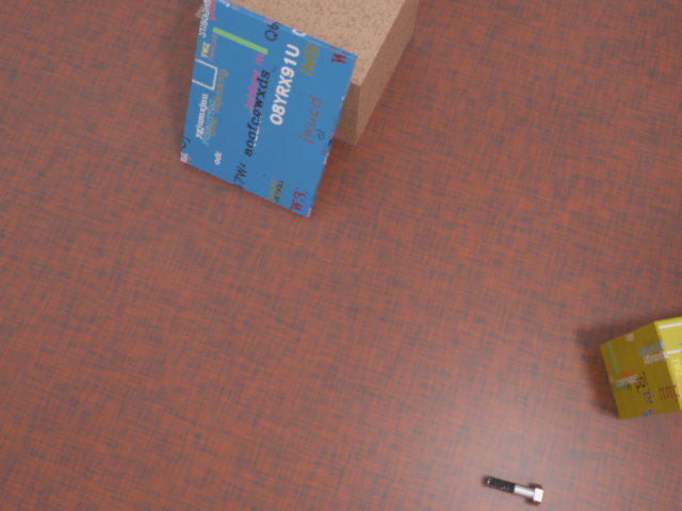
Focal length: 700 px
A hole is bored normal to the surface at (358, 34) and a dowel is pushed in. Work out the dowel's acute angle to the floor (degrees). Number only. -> 90
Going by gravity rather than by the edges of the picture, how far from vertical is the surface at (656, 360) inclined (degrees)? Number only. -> 0
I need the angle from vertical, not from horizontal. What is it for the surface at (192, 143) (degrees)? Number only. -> 36
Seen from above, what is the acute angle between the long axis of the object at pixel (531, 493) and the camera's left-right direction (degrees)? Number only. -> 15
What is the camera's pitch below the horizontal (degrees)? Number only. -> 73
